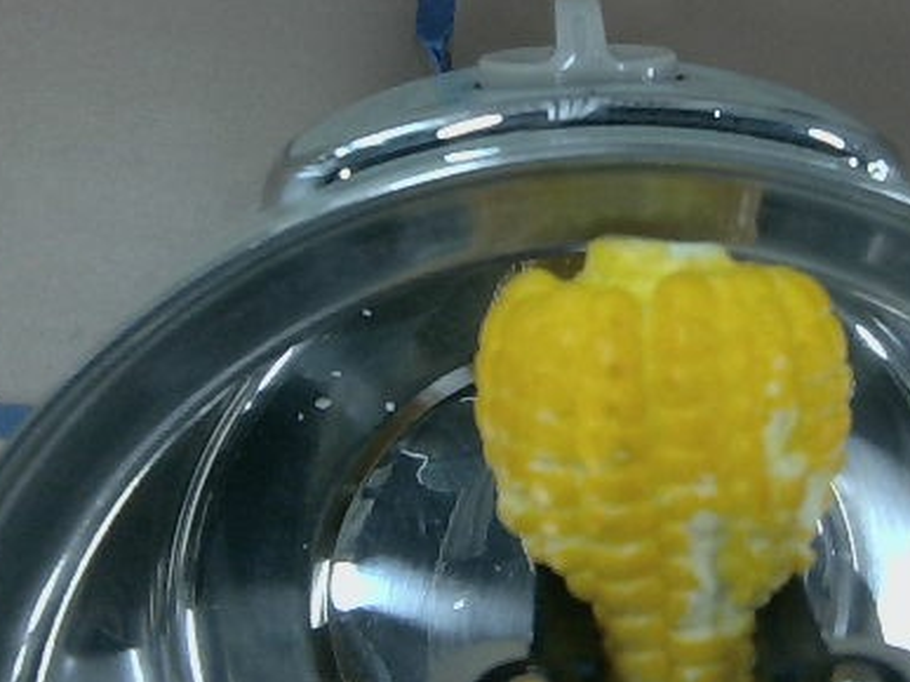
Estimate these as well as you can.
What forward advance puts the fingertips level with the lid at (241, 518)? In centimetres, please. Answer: 8.5
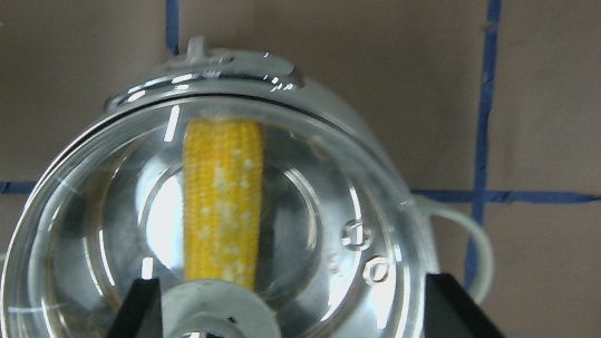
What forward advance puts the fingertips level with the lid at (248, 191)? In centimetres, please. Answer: 16.6
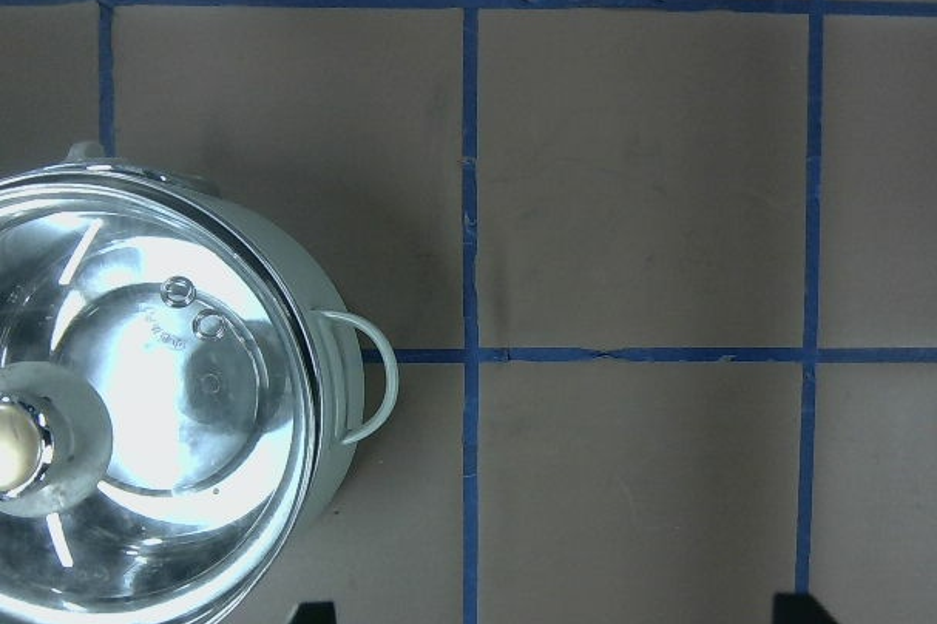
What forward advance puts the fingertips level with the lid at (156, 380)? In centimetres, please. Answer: 28.7
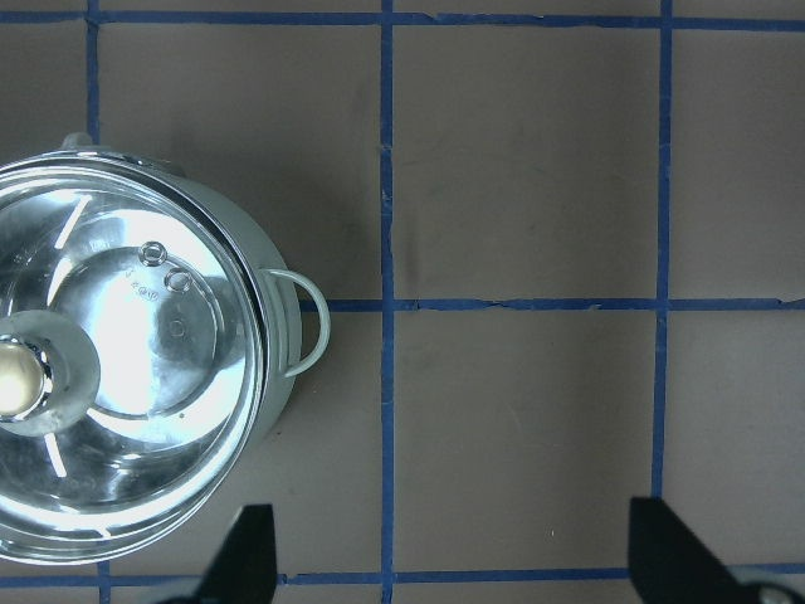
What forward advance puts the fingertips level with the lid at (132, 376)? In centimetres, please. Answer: 28.6
